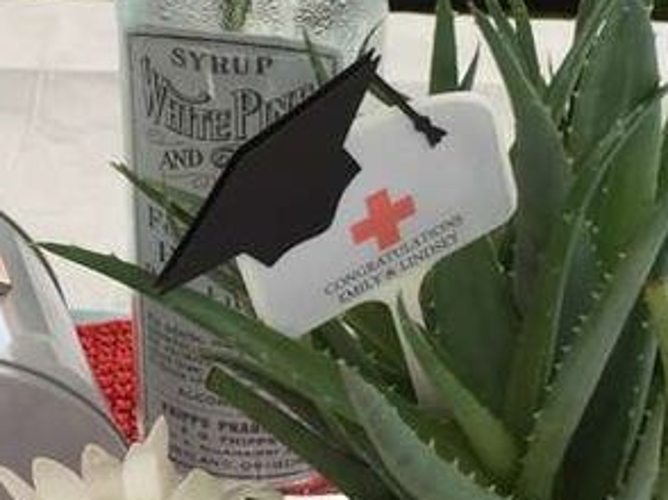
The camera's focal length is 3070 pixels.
**Question:** Which of the black mortarboard tag @ (339,185) and the point at (260,85) is at the front, depth-wise?
**Answer:** The black mortarboard tag @ (339,185), I think.

**Question:** the depth at the point at (171,132)?
**Answer:** Looks like 97 centimetres.

**Question:** Which is at less depth: the point at (498,278) or the point at (153,110)?
**Answer:** The point at (498,278).

**Question:** Say how far the black mortarboard tag @ (339,185) is from the point at (260,85).
**Answer:** Estimated: 18 centimetres.

